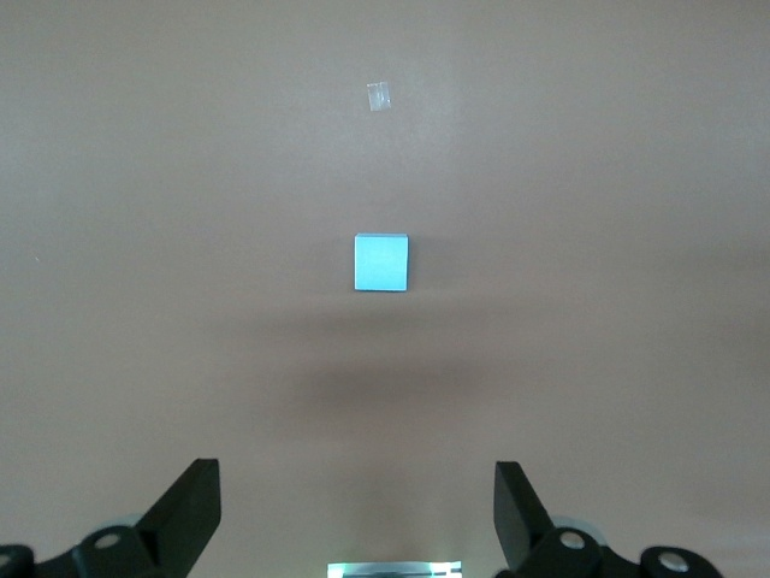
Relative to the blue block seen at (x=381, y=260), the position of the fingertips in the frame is lower.
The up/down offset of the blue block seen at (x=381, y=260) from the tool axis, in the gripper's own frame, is 0.07 m up.
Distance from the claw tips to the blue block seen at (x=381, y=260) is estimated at 0.38 m.
